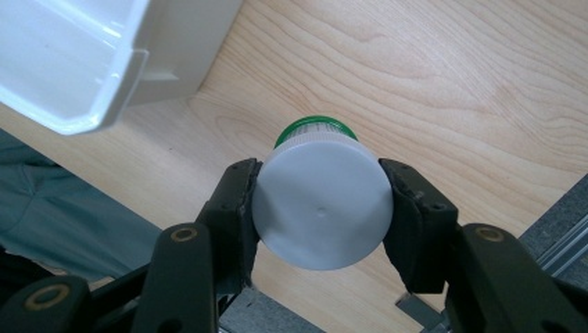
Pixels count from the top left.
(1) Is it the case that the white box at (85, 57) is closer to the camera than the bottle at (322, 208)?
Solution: no
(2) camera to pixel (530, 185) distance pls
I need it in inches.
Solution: 9.7 in
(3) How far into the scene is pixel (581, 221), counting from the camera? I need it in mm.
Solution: 929 mm
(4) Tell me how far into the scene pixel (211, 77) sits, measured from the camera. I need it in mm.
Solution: 250 mm
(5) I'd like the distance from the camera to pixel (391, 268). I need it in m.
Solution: 0.281 m
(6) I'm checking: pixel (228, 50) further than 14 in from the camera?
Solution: no
